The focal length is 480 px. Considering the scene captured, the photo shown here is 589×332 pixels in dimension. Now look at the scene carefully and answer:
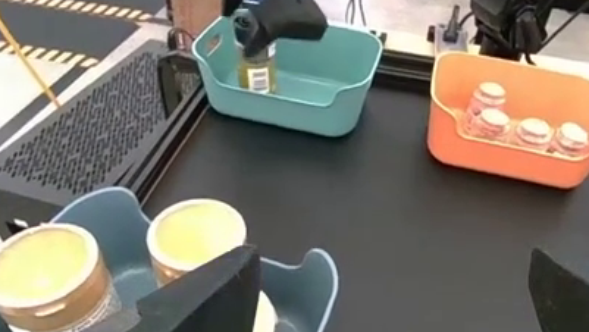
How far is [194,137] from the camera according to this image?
56.0 centimetres

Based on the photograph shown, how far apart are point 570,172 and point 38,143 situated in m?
0.941

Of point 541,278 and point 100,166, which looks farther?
point 100,166

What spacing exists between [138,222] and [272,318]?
176 mm

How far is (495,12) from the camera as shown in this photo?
22.28 inches

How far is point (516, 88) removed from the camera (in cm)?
57.1

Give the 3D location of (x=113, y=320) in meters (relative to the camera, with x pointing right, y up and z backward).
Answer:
(-0.027, -0.023, -0.073)

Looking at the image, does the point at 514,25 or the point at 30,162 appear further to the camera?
the point at 30,162

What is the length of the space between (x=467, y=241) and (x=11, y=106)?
82.98 inches

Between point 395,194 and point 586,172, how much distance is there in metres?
0.210

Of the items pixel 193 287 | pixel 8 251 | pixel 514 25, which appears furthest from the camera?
pixel 514 25

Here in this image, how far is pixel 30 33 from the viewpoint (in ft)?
8.345

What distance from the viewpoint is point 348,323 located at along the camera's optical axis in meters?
0.377

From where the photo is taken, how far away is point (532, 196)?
498mm

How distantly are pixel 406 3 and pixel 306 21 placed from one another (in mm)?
2767

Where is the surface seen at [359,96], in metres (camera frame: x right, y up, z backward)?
(0.073, 0.077, -0.528)

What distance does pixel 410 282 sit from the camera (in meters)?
0.409

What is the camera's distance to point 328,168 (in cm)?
52.5

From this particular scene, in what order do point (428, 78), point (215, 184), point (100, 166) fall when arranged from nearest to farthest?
point (215, 184) → point (428, 78) → point (100, 166)

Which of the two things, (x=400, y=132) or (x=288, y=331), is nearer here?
(x=288, y=331)

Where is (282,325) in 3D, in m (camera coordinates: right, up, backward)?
(-0.008, -0.123, -0.366)

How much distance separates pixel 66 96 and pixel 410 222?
2018 mm

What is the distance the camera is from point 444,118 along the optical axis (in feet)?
1.622
